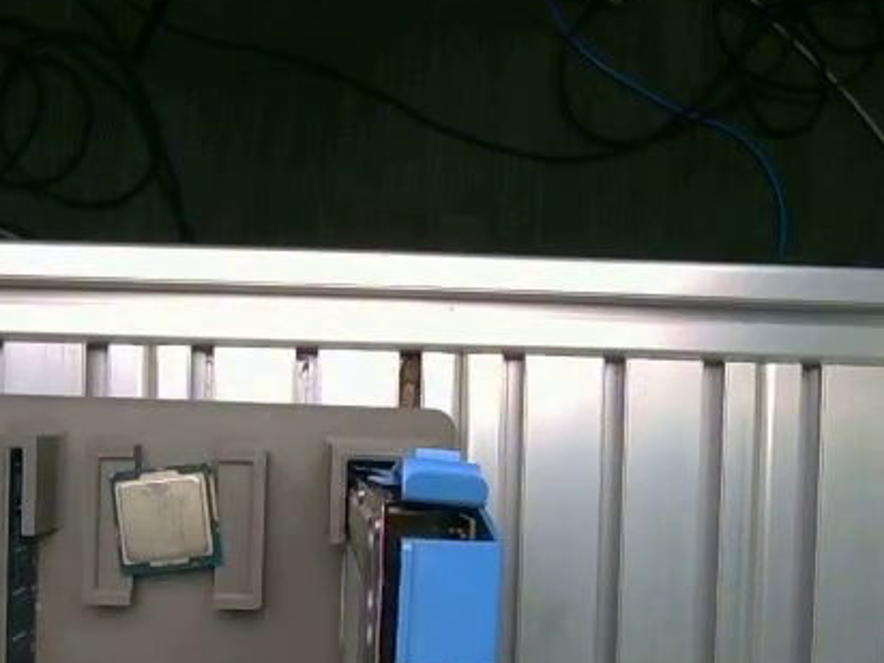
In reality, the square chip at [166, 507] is 1.4 inches wide.
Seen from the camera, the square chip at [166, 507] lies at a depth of 12.0 inches.
